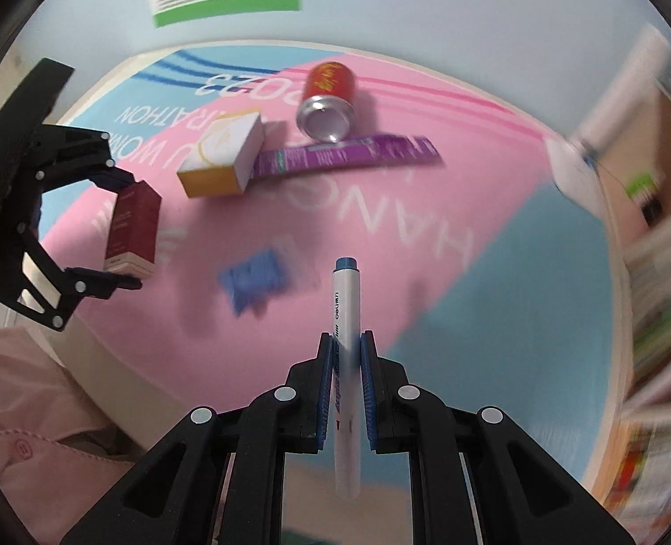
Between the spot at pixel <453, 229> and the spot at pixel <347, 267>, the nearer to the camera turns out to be the spot at pixel <347, 267>.
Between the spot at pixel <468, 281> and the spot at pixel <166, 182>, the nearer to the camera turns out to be the spot at pixel <468, 281>.
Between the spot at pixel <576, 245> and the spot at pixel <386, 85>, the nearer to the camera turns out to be the spot at pixel <576, 245>.
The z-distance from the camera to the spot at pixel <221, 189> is 22.0 cm.
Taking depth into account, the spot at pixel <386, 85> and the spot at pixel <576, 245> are 36.0 cm apart.
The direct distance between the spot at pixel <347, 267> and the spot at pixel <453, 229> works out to 16.7 cm.
